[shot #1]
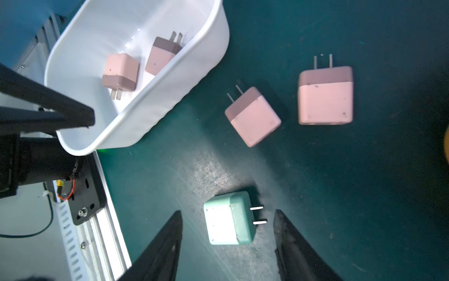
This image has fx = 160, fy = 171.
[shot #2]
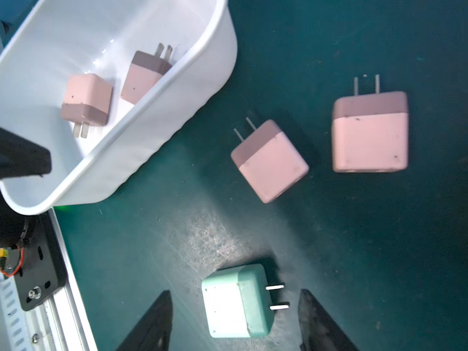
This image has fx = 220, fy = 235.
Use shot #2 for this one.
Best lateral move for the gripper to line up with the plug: right.
